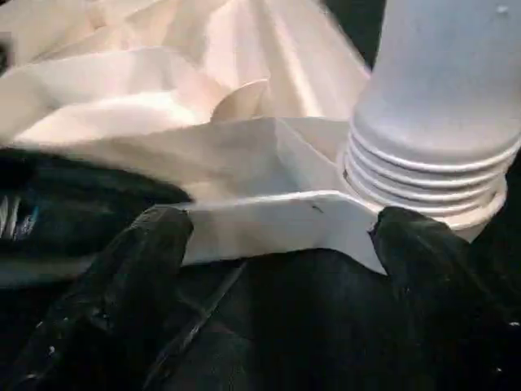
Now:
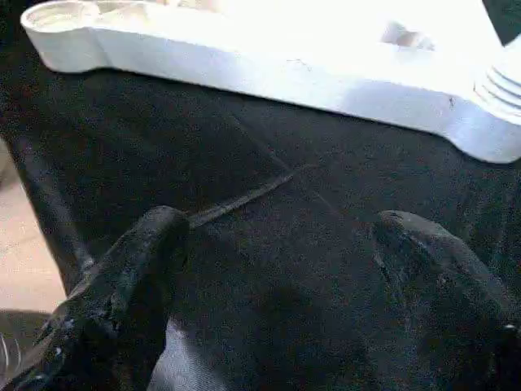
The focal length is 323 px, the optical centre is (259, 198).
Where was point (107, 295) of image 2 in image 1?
on the gripper
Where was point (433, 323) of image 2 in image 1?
on the gripper
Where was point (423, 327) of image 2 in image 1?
on the gripper
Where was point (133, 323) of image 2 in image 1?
on the gripper
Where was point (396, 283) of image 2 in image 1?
on the gripper
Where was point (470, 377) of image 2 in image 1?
on the gripper
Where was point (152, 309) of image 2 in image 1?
on the gripper
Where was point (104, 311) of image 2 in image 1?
on the gripper
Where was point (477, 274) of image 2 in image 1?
on the gripper
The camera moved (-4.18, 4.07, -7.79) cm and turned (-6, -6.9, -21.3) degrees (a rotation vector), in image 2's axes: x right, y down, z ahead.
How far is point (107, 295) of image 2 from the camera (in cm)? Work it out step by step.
In image 1: it moves with the camera, so can't triangulate
Estimated depth ≈ 6.0 cm
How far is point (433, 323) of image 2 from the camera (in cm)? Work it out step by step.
In image 1: it moves with the camera, so can't triangulate
Estimated depth ≈ 7.3 cm
